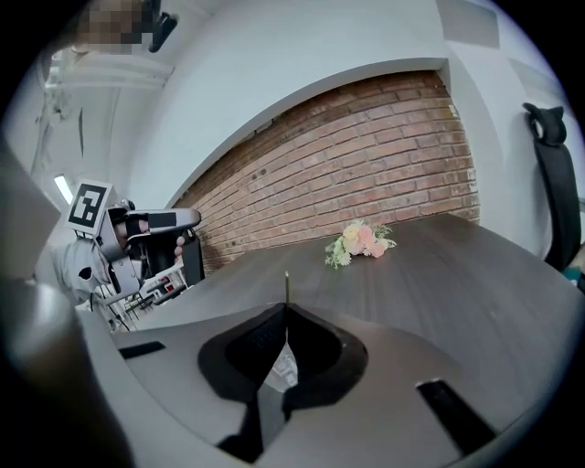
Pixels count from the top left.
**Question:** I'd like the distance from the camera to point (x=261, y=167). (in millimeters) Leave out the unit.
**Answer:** 721

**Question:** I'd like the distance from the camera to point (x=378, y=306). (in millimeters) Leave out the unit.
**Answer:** 199

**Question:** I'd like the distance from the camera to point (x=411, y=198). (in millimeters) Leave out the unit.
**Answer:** 476

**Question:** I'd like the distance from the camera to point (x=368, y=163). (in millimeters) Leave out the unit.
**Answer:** 511

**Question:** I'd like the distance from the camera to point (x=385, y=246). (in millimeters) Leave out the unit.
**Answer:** 353

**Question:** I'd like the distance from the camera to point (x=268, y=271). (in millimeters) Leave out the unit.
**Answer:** 513

